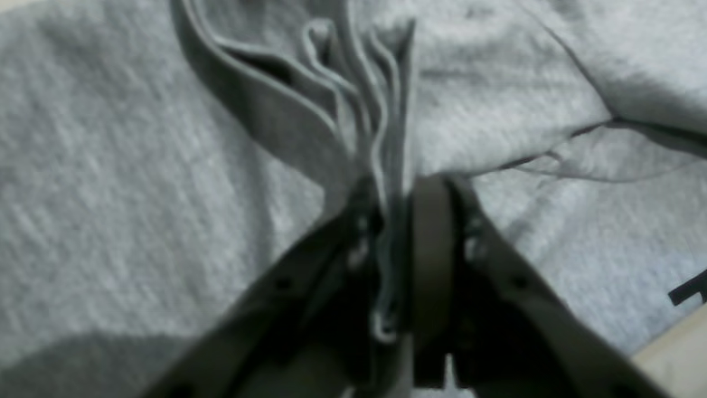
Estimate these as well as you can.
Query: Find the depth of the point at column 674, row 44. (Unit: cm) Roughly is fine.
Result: Somewhere near 18 cm.
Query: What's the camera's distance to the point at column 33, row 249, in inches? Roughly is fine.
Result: Around 5 in.
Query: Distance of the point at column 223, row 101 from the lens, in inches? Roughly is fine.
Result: 6 in from the camera.
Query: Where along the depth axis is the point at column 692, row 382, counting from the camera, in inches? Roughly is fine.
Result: It's about 7 in away.
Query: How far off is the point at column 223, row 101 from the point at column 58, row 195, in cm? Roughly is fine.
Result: ~5 cm
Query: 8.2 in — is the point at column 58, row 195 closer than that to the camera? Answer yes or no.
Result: yes
